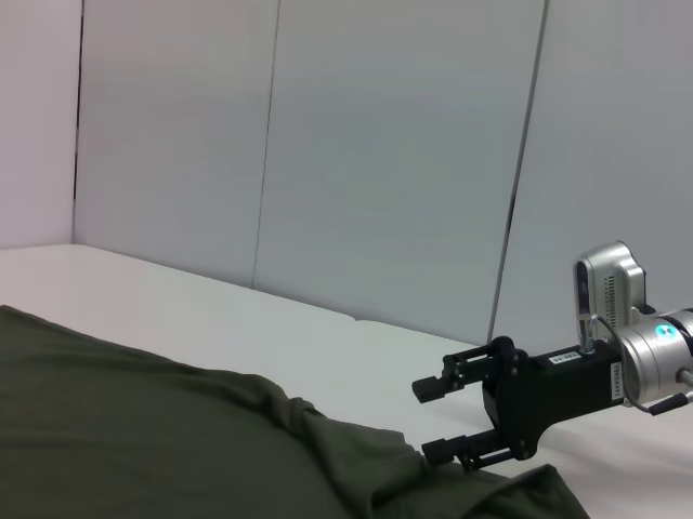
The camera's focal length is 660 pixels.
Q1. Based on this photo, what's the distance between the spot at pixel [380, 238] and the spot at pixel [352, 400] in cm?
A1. In the real scene, the spot at pixel [380, 238] and the spot at pixel [352, 400] are separated by 33.4 centimeters, point to point.

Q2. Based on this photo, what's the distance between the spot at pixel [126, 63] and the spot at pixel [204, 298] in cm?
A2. In the real scene, the spot at pixel [126, 63] and the spot at pixel [204, 298] are separated by 43.2 centimeters, point to point.

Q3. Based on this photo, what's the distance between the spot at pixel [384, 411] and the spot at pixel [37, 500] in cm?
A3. In the real scene, the spot at pixel [384, 411] and the spot at pixel [37, 500] are separated by 31.2 centimeters, point to point.

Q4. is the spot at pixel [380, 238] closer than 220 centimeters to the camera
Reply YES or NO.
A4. YES

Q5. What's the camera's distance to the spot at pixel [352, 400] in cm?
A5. From the viewpoint of this photo, the spot at pixel [352, 400] is 64.6 centimeters away.

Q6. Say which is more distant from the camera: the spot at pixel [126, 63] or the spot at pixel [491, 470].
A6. Checking the spot at pixel [126, 63] against the spot at pixel [491, 470], the farther from the camera turns out to be the spot at pixel [126, 63].

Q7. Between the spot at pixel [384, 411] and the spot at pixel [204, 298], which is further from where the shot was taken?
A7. Of the spot at pixel [204, 298] and the spot at pixel [384, 411], the one sitting further away is the spot at pixel [204, 298].

